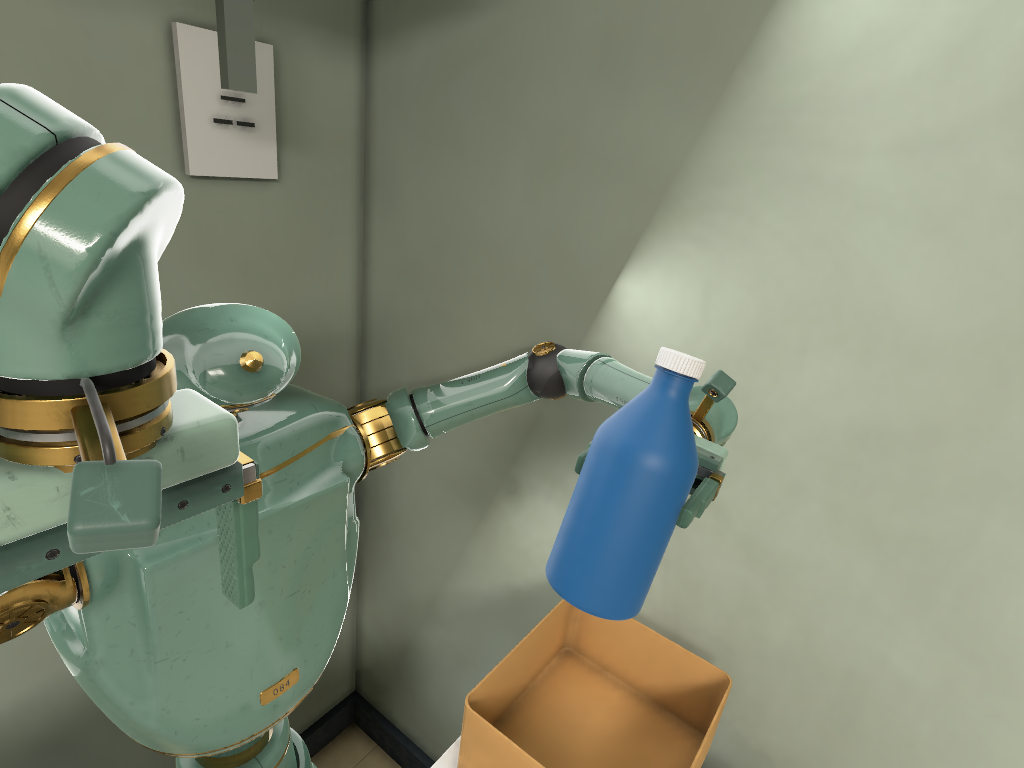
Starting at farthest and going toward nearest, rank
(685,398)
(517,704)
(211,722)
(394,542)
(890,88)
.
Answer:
1. (394,542)
2. (517,704)
3. (211,722)
4. (890,88)
5. (685,398)

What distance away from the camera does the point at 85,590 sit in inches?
22.95

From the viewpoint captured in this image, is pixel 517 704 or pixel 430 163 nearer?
pixel 517 704

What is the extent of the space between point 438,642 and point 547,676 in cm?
52.7

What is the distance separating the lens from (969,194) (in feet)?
2.158

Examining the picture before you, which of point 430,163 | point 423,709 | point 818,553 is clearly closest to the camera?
point 818,553

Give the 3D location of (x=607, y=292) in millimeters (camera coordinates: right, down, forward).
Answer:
(161, -154, 961)

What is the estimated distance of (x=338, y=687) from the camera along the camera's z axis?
1745mm

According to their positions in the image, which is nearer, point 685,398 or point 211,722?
point 685,398

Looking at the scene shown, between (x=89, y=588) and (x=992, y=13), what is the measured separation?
113.4 cm

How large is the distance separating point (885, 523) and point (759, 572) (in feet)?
0.676

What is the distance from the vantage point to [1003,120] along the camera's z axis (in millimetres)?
627

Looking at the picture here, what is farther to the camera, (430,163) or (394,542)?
(394,542)

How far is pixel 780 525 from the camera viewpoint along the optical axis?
0.880 m

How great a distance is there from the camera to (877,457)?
77.8cm

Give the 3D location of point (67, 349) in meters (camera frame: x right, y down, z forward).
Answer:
(-0.160, -0.012, 0.205)

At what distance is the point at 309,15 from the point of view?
104.2 cm

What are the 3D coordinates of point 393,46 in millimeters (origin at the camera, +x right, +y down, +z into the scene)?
(-231, -658, 1110)

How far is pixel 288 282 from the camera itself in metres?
1.177

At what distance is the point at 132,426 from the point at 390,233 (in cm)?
106.9

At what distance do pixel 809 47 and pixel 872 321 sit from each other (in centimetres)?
35.6

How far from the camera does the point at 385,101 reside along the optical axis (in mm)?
1156

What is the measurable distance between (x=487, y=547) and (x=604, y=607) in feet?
2.641
